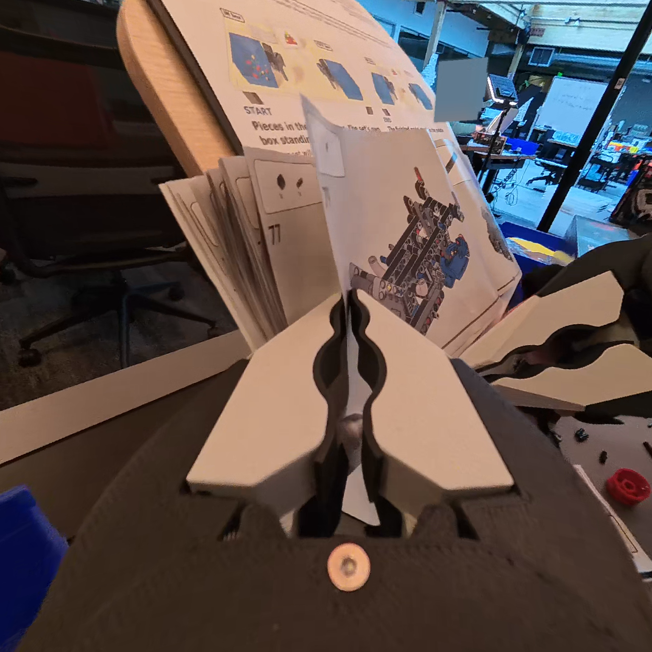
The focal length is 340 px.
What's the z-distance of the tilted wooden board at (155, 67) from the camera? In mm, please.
131 millimetres.
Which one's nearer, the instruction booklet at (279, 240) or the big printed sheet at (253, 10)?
The instruction booklet.
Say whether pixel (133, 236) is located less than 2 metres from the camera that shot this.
Yes.
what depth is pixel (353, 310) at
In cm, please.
12.5 centimetres.
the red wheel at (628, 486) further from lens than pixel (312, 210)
Yes.
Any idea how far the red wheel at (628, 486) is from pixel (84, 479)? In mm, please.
509 millimetres.
